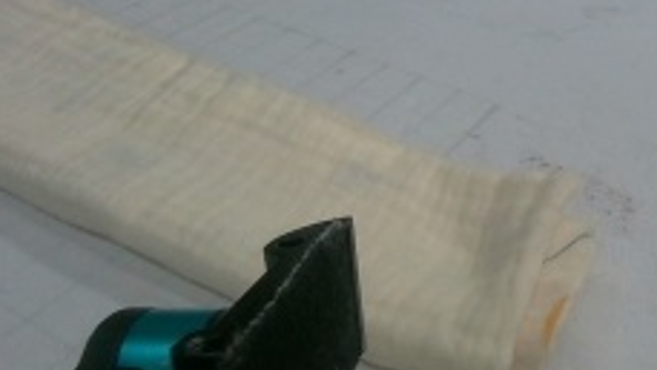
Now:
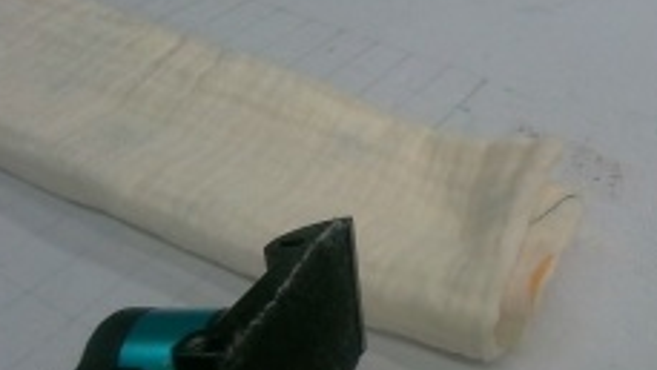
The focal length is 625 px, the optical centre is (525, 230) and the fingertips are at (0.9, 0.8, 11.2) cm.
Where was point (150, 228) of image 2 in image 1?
[155, 256]
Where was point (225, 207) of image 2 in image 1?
[232, 237]
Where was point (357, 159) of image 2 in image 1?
[366, 189]
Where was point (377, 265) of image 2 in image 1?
[387, 302]
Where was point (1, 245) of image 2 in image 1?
[0, 269]
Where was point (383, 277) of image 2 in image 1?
[394, 315]
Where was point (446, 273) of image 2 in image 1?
[458, 313]
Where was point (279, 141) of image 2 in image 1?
[288, 169]
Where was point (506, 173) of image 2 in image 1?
[520, 208]
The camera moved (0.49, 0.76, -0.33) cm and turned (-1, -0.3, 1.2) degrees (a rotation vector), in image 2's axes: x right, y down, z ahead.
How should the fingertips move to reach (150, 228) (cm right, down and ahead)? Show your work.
Match in image 1: (155, 256)
Lens distortion: small
With the camera's turn undone = (155, 256) rotated by (1, 0.3, -1.2) degrees = (160, 253)
Shift in y = 253 − 228 = 25 px
Pixels from centre = 253 − 230 = 23 px
Depth = (focal length × move down − pixels from centre × move ahead) / shift = (625 × 0.76 − 23 × (-0.33)) / 25 = (475 − (-7.59)) / 25 = 482.59 / 25 = 19.3 cm
Right of the camera = (x − centre x) × depth / focal length = (150 − 525) × 19.3 / 625 = -11.6 cm
Down from the camera = (y − centre y) × depth / focal length = (228 − 230) × 19.3 / 625 = -0.1 cm
From the fingertips = (right, down, depth) − fingertips = (-11.6, -0.1, 19.3) − (0.9, 0.8, 11.2) = (-12.5, -0.9, 8.1) cm
Between the fingers? no
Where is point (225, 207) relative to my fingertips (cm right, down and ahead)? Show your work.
Match in image 1: (232, 237)
Lens distortion: small
With the camera's turn undone = (232, 237) rotated by (1, 0.3, -1.2) degrees = (236, 232)
Shift in y = 232 − 207 = 25 px
Pixels from centre = 232 − 230 = 2 px
Depth = (focal length × move down − pixels from centre × move ahead) / shift = (625 × 0.76 − 2 × (-0.33)) / 25 = (475 − (-0.66)) / 25 = 475.66 / 25 = 19.0 cm
Right of the camera = (x − centre x) × depth / focal length = (225 − 525) × 19.0 / 625 = -9.1 cm
Down from the camera = (y − centre y) × depth / focal length = (207 − 230) × 19.0 / 625 = -0.7 cm
From the fingertips = (right, down, depth) − fingertips = (-9.1, -0.7, 19.0) − (0.9, 0.8, 11.2) = (-10.0, -1.5, 7.8) cm
Between the fingers? no
